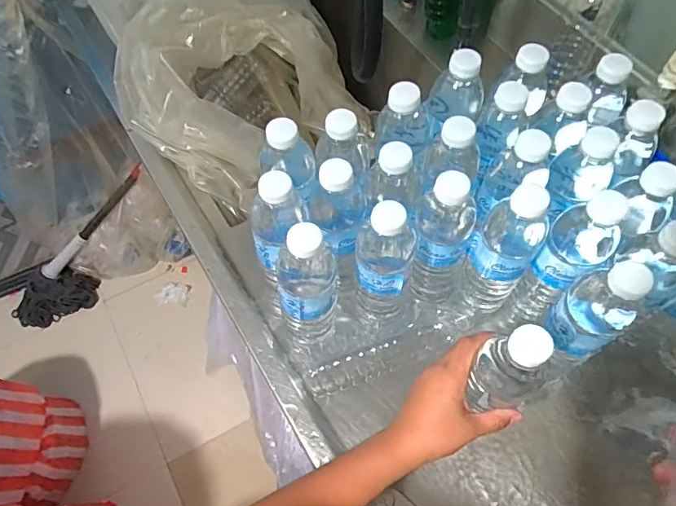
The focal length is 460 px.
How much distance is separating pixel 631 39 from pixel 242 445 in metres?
1.280

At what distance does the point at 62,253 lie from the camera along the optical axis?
1512mm

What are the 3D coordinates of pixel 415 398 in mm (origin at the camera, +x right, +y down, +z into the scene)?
(72, 137, 421)

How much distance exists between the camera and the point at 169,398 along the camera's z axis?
1.428m

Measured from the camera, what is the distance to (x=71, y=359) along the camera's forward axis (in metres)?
1.418

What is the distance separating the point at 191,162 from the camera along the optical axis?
68.4cm

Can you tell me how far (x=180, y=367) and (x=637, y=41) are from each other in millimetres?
1386

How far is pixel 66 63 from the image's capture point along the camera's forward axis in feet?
3.792

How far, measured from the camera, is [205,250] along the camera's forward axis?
628 mm

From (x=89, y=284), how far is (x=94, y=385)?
1.179 feet

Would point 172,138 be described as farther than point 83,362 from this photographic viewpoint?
No

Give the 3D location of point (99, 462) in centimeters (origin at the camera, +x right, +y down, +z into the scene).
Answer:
(-75.8, 66.9, 140.0)

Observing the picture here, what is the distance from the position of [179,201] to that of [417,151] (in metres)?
0.352

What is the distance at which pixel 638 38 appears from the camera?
0.732m

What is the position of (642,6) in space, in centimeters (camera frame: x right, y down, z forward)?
(42.7, -34.0, 70.3)

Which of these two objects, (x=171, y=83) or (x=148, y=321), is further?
(x=148, y=321)

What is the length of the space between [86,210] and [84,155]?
20.1cm

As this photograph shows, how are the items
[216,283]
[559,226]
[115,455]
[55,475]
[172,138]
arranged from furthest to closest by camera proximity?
[115,455]
[55,475]
[172,138]
[216,283]
[559,226]

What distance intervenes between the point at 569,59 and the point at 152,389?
4.557 feet

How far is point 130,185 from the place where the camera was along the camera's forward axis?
148.6 centimetres

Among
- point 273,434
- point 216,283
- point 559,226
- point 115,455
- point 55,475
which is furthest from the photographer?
point 115,455

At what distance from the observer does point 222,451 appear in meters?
1.311

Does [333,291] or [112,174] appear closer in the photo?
[333,291]
